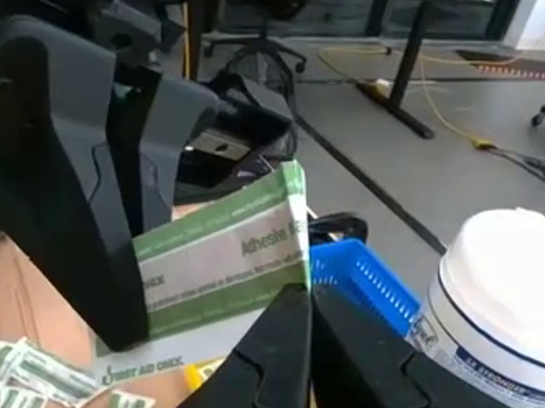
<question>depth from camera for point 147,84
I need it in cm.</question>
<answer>Looking through the camera, point 147,84 is about 15.8 centimetres away.</answer>
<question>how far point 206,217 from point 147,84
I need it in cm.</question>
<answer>Taking depth into account, point 206,217 and point 147,84 are 5.6 centimetres apart.</answer>
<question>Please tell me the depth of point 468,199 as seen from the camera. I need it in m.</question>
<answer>Relative to the camera, point 468,199 sits at a depth of 2.598 metres.</answer>
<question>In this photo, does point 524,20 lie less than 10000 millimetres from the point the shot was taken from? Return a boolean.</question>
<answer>True</answer>
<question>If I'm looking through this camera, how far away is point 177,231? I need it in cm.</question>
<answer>The depth of point 177,231 is 12.9 centimetres.</answer>
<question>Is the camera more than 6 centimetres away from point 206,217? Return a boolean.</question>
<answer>True</answer>
